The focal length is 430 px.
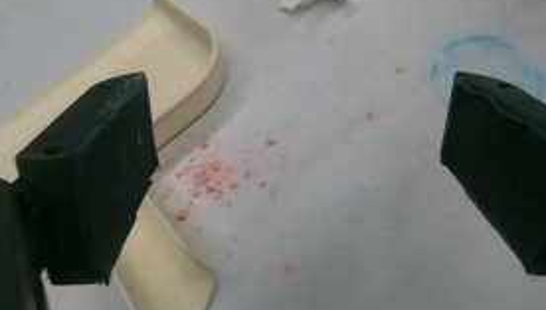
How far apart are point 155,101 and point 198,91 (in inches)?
1.51

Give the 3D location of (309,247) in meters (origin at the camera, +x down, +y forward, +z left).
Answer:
(0.035, 0.166, -0.014)

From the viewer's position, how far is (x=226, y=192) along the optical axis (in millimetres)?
188

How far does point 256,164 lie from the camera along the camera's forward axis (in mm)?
192

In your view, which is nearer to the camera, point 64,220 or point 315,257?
point 64,220

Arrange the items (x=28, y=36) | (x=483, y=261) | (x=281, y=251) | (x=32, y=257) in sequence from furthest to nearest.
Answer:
1. (x=28, y=36)
2. (x=281, y=251)
3. (x=483, y=261)
4. (x=32, y=257)

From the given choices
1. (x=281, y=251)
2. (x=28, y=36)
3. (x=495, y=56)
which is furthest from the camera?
(x=28, y=36)

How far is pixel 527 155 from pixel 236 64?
17.0 cm

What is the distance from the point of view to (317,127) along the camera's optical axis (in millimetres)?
194

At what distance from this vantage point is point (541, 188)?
7.8 centimetres

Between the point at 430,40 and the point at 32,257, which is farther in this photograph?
the point at 430,40

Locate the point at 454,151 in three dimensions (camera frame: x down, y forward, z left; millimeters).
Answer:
(-1, 106, -45)

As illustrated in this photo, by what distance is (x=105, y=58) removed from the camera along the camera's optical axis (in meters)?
0.258

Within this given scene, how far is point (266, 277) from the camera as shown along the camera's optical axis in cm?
16.5

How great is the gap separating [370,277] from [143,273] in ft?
0.296

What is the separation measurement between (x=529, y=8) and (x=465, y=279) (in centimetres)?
13.6

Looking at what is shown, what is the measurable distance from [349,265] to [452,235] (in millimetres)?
38

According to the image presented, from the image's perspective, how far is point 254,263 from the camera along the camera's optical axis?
16.9 cm

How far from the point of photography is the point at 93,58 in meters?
0.260

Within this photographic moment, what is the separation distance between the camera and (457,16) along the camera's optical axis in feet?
0.679

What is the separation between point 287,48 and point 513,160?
157mm

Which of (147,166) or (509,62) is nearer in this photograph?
(147,166)

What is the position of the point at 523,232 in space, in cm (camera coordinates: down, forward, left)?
(1.5, 8.4, -4.9)
